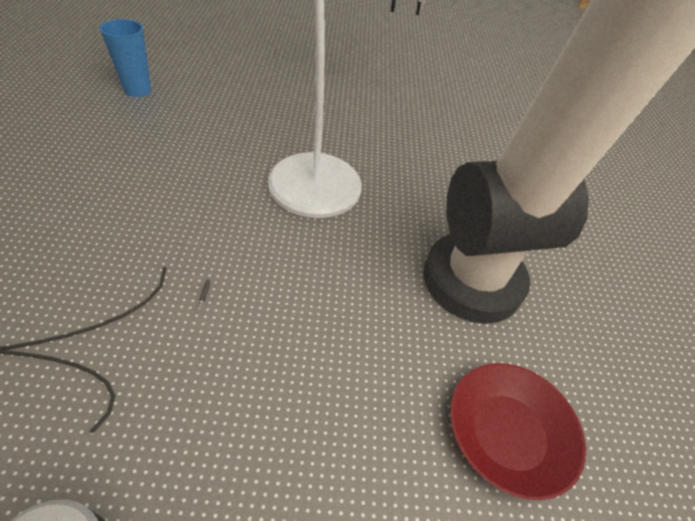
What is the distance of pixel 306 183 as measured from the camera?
69.2 centimetres

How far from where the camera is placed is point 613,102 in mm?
347

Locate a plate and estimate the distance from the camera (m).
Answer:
(518, 431), 0.487 m

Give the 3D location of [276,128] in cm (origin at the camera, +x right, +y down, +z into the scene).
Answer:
(-12.8, -23.9, 80.8)

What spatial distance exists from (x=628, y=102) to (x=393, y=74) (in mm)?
720

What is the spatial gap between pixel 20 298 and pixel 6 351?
7.4cm

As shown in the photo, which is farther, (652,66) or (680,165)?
(680,165)

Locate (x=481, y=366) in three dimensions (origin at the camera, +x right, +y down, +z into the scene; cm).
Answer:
(15.4, 12.2, 51.2)

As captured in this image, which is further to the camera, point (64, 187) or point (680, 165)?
point (680, 165)

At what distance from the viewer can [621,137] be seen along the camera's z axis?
92.8cm

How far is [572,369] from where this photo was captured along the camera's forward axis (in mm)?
551

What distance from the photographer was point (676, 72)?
1179mm

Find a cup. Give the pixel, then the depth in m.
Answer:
[128, 55], 0.756 m

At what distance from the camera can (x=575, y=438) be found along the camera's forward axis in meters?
0.473

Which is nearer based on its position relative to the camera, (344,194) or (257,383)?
(257,383)

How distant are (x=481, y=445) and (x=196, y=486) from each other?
29.0 centimetres

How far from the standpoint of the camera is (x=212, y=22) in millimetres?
1057

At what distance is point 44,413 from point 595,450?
1.902 feet

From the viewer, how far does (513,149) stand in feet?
1.431
